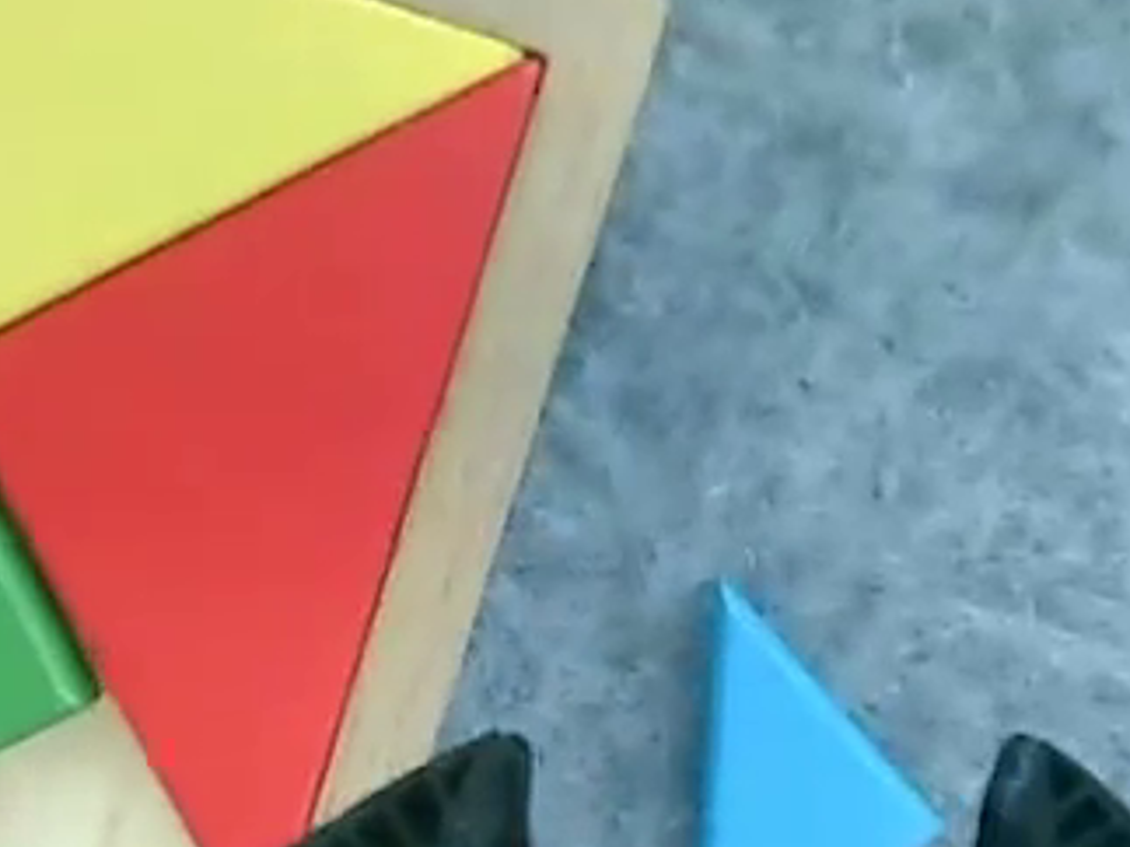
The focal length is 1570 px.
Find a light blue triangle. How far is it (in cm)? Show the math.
Location: (809, 817)
Edge pixels: (705, 808), (939, 823)
Span in pixels = √((939 − 705)² + (823 − 808)²) = 234 px
Real span ≈ 2.5 cm
Depth = focal length × real span ÷ span in pixels = 1570 × 2.5 ÷ 234 = 16.8 cm
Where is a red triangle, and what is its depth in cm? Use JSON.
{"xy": [201, 432], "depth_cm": 16.4}
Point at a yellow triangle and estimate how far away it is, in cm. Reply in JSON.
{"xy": [29, 82], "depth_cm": 16.2}
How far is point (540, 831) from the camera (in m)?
0.178
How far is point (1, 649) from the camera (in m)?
0.165
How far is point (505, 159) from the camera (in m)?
0.164
